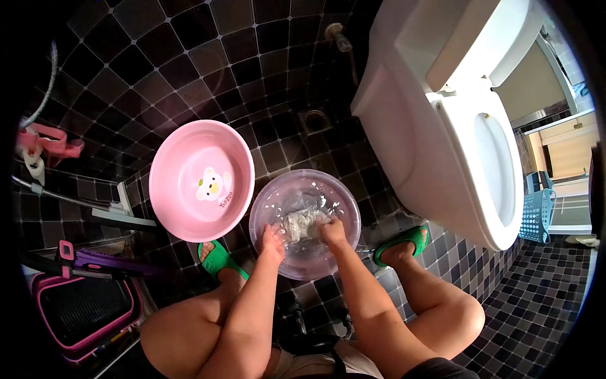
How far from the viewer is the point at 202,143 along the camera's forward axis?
0.57 meters

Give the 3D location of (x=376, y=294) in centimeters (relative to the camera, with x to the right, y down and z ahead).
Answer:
(12.7, 19.6, 31.3)

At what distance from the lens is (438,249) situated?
69.3 cm

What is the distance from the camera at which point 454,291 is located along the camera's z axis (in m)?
0.29

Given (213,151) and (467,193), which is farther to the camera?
(213,151)

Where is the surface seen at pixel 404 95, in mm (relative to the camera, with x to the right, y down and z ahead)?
(214, -213, 360)

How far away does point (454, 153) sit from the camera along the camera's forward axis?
0.29 m

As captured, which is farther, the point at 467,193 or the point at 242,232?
the point at 242,232

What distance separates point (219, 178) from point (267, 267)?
0.36 metres

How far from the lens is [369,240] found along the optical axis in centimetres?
66.5

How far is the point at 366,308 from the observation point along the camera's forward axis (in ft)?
1.00

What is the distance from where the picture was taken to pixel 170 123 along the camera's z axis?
1.452 feet

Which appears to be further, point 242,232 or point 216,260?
point 242,232

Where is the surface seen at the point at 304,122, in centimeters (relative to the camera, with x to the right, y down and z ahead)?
(-1.4, -24.9, 67.6)

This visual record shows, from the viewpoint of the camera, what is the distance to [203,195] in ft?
1.93

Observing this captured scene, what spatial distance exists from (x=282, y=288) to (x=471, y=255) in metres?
0.98

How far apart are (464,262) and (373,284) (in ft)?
3.26

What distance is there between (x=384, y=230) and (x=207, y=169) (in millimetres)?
657

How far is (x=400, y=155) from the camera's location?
51.0 cm

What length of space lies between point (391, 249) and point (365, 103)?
1.653 feet

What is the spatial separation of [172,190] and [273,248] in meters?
0.41
